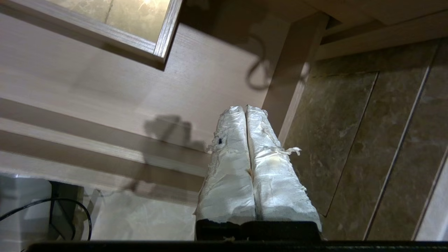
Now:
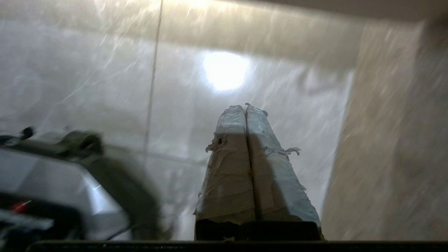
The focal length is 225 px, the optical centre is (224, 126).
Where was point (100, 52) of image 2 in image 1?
hidden
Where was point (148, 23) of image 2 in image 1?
[98, 6]
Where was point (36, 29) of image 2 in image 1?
out of view
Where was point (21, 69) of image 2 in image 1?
out of view
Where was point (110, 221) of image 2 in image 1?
[34, 188]
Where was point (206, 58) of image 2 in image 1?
hidden
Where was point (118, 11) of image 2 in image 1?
out of view
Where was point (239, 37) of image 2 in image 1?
hidden
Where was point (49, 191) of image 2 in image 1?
out of view
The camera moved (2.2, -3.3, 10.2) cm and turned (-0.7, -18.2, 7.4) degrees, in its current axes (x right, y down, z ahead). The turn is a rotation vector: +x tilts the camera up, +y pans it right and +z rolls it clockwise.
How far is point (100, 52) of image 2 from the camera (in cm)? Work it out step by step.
In image 1: hidden, so can't triangulate
Depth ≈ 61.6 cm
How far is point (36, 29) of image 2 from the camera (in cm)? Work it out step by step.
In image 1: out of view, so can't triangulate
Depth ≈ 61.3 cm
